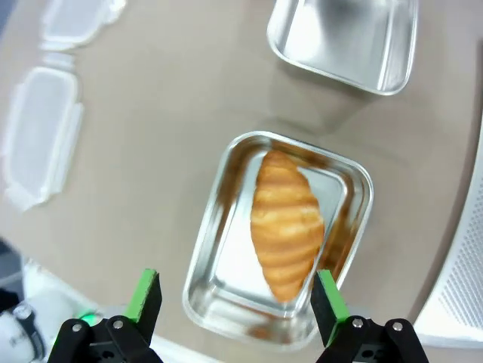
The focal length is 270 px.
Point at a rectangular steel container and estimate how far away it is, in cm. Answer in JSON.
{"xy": [229, 299], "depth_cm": 27.6}
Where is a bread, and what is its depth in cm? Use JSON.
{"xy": [287, 227], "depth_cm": 22.7}
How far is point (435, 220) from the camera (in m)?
0.246
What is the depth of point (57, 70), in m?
0.301
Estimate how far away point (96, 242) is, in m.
0.316
